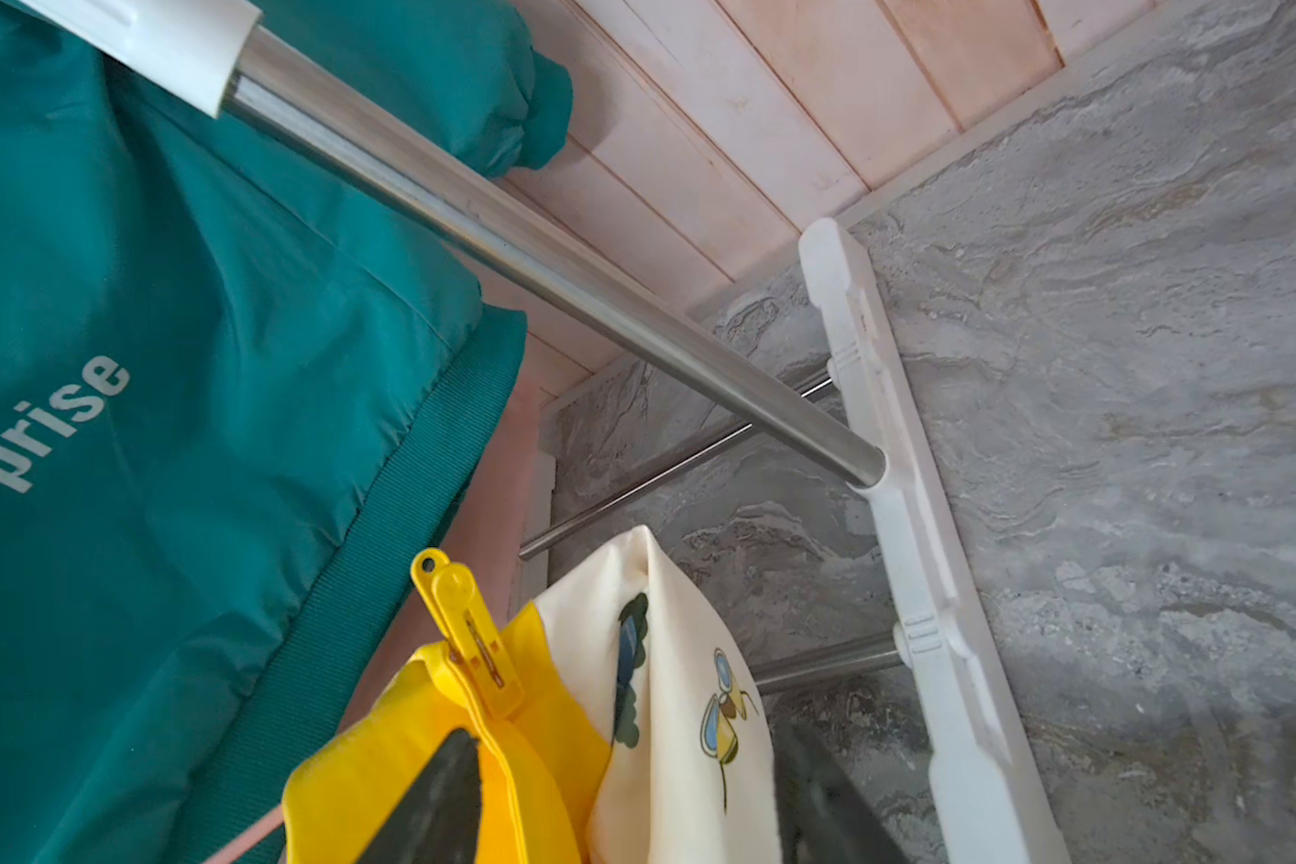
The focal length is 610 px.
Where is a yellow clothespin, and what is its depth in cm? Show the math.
Pixel: (445, 585)
Endpoints: (428, 549), (512, 711)
Size in the image = sqrt((512 - 428)**2 + (711 - 549)**2) = 182 px
Physical size ~ 5.3 cm
Distance = focal length * physical size / size in the image = 610 * 5.3 / 182 = 17.8 cm
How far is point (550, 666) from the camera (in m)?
0.20
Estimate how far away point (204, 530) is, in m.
0.28
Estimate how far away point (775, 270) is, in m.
0.52
